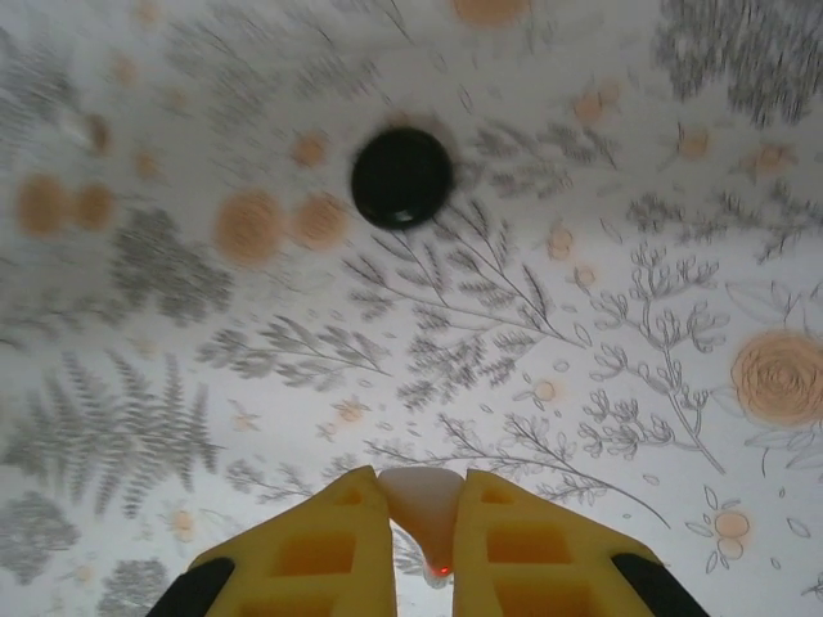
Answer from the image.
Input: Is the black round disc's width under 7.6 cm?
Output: Yes
